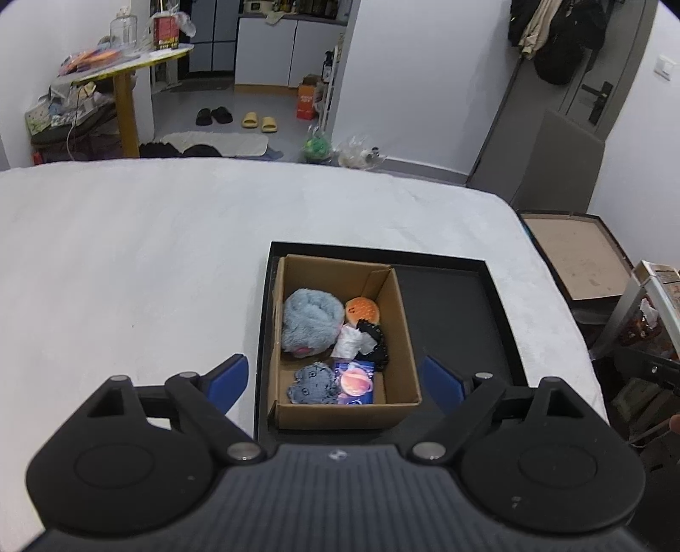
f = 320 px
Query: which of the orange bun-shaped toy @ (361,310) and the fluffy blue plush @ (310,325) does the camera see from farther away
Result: the orange bun-shaped toy
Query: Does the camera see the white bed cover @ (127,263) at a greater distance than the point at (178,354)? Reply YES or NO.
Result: YES
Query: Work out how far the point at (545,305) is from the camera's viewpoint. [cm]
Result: 58.1 centimeters
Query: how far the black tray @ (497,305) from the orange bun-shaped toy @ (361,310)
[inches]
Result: 10.7 inches
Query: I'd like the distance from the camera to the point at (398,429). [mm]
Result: 382 millimeters
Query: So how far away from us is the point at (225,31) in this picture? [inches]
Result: 85.2 inches
